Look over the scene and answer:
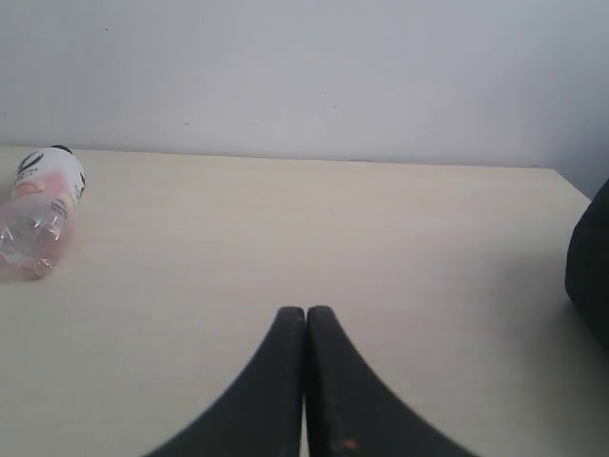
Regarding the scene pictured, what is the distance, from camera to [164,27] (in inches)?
22.37

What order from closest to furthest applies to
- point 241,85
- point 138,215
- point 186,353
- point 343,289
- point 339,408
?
point 339,408, point 186,353, point 343,289, point 138,215, point 241,85

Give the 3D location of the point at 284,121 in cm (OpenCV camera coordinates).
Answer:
(-2.5, -12.2, 64.8)

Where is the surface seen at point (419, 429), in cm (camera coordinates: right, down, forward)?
(1.7, 3.1, 6.7)

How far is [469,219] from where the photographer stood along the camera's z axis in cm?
55.3

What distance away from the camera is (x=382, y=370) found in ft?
1.149

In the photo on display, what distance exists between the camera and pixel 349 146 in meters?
0.676

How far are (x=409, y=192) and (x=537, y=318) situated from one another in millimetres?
231

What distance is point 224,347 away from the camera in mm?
359

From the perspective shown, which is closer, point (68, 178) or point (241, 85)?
point (68, 178)

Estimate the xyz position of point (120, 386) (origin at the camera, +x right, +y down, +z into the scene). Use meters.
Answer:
(-0.125, 0.121, 0.324)

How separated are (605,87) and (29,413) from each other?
0.742 metres

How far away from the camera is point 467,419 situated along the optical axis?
1.055ft

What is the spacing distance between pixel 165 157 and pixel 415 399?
455 millimetres

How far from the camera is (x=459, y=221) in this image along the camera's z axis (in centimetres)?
54.9

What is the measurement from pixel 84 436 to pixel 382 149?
51.5 centimetres

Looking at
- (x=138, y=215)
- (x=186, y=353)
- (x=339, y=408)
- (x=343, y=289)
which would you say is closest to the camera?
(x=339, y=408)

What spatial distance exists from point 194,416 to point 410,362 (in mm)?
162

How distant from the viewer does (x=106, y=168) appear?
0.596 m

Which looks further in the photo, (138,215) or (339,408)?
(138,215)

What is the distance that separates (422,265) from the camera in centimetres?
46.8

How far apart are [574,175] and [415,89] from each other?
0.301m

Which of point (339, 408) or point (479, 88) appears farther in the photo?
point (479, 88)
